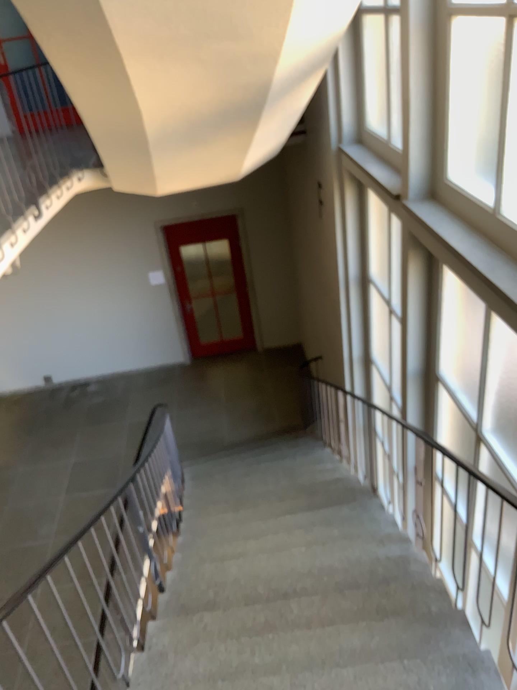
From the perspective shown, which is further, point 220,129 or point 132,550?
point 220,129

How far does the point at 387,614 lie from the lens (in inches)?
114

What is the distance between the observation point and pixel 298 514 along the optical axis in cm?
453

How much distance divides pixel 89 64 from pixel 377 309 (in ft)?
9.87

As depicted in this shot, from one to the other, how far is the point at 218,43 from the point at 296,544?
307 centimetres

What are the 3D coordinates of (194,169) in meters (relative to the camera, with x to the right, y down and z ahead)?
(-0.52, -1.37, 4.74)

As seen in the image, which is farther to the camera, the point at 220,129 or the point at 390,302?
the point at 390,302

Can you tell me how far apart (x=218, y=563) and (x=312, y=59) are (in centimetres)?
314

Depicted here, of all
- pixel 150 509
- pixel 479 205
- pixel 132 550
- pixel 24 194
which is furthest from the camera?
pixel 24 194

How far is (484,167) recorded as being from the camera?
104 inches

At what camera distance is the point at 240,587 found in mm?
3420

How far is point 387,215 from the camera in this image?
14.5ft

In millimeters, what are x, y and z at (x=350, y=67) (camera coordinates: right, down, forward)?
(715, -2080, 4465)

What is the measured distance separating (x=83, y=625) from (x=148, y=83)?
2508 millimetres

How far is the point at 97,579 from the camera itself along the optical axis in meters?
2.49

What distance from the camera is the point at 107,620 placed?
2.56m

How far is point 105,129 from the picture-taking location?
3.66 m

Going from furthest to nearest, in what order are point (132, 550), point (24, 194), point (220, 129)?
point (24, 194) > point (220, 129) > point (132, 550)

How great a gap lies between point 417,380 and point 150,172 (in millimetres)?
2596

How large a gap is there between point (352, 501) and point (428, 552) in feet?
3.89

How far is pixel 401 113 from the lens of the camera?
10.5ft

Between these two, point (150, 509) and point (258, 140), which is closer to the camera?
point (150, 509)

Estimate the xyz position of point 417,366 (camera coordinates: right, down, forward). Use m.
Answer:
(1.09, 0.20, 3.95)
